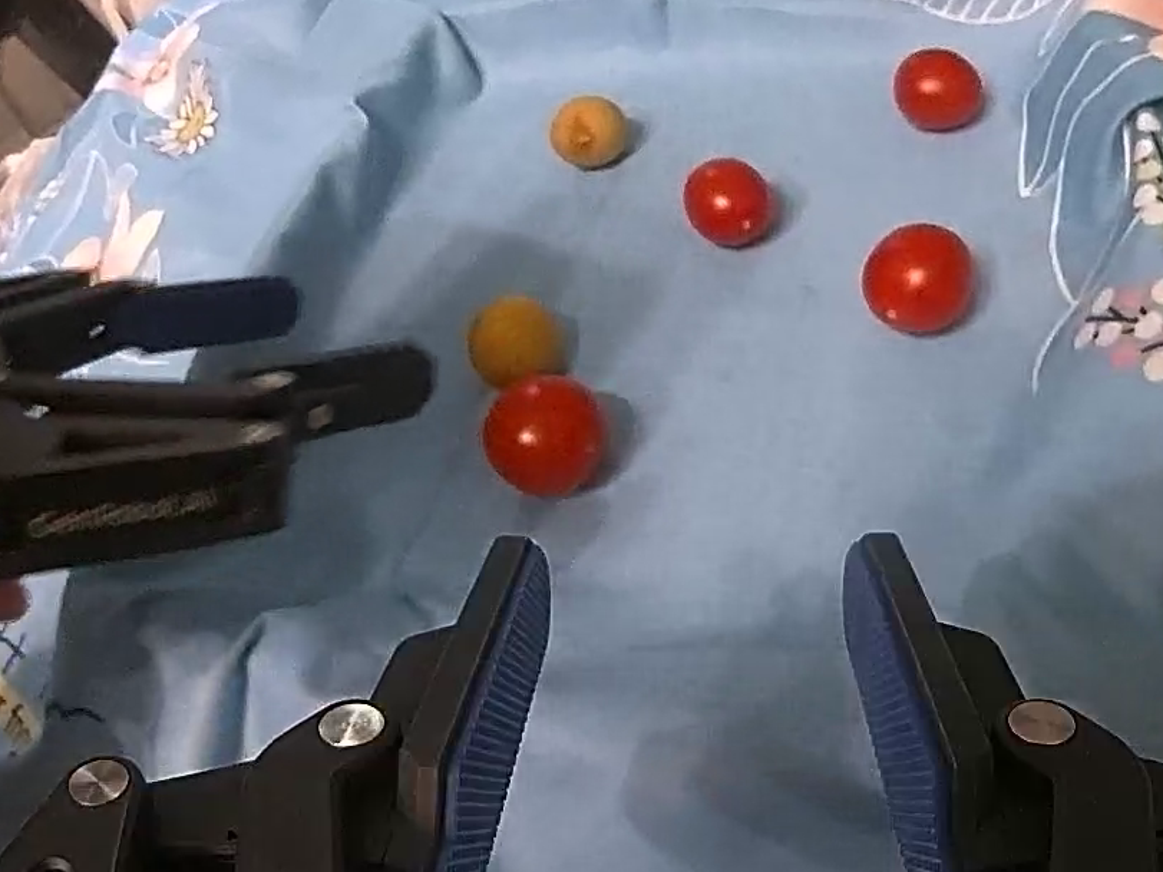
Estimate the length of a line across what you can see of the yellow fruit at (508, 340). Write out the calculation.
True size: about 2.7 cm
Edges: (469, 353), (561, 324)
Apparent size = sqrt((561 - 469)^2 + (353 - 324)^2) = 96 px
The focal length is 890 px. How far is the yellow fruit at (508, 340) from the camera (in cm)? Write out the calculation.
Distance = focal length * true size / apparent size = 890 * 2.7 / 96 = 25.0 cm
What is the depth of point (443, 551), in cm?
22.0
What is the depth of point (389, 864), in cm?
6.3
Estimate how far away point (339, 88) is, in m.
0.335
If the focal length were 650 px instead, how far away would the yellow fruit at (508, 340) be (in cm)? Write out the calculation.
Distance = focal length * true size / apparent size = 650 * 2.7 / 96 = 18.3 cm
